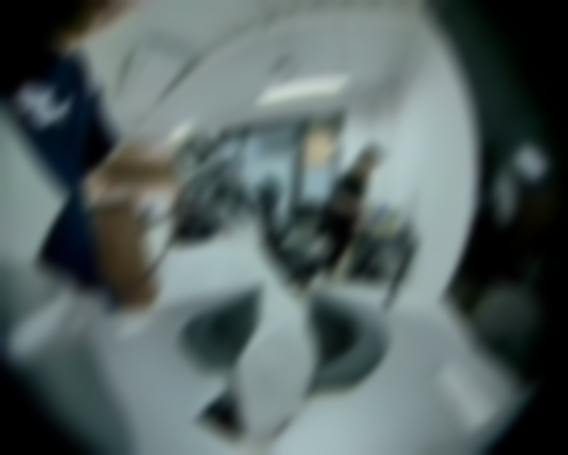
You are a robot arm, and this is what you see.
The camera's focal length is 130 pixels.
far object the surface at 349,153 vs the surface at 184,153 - The surface at 349,153.
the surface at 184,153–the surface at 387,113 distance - 2.55 m.
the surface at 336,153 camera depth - 2.38 m.
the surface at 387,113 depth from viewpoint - 1.36 m.
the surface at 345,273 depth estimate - 1.70 m.
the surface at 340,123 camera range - 2.18 m.
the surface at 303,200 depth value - 2.91 m.
